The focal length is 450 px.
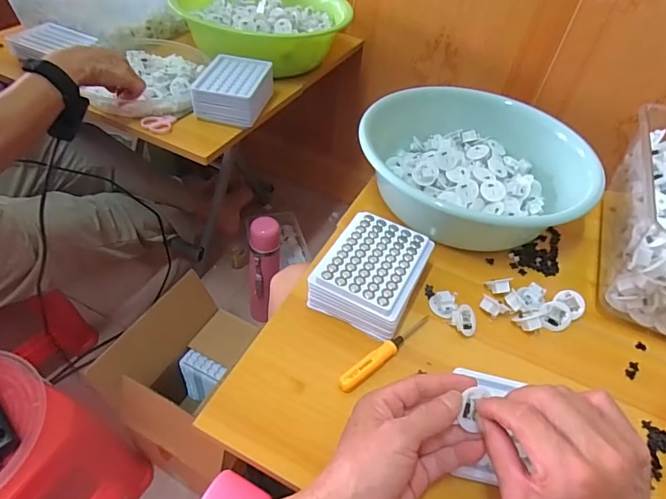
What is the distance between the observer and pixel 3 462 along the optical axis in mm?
523

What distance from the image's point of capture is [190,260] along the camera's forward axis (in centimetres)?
107.1

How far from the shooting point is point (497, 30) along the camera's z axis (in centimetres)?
83.5

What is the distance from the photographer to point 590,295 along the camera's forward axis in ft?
1.750

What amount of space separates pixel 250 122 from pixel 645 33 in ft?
2.202

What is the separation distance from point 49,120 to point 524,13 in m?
0.777

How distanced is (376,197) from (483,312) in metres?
0.205

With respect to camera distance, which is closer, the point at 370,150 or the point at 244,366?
the point at 244,366

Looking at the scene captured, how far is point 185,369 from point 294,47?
0.586 meters

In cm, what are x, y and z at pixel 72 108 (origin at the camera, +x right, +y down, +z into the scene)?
(-32.7, -17.8, 55.6)

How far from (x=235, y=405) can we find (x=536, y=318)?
321 mm

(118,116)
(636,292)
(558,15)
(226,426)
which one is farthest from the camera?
(558,15)

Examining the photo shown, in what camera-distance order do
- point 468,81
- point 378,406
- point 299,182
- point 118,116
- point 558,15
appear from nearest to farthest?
point 378,406, point 118,116, point 558,15, point 468,81, point 299,182

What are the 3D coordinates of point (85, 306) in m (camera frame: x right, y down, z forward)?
(-0.541, 0.124, 0.966)

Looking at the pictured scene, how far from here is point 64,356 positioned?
82.2 cm

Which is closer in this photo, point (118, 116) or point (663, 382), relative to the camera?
point (663, 382)

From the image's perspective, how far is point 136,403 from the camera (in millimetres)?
676

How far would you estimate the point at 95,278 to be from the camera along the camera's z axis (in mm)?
997

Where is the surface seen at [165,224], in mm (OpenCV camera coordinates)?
(-378, -56, 1003)

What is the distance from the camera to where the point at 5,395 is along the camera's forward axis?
22.77 inches

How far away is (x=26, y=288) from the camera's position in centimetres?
70.8

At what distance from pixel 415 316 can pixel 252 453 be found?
216mm
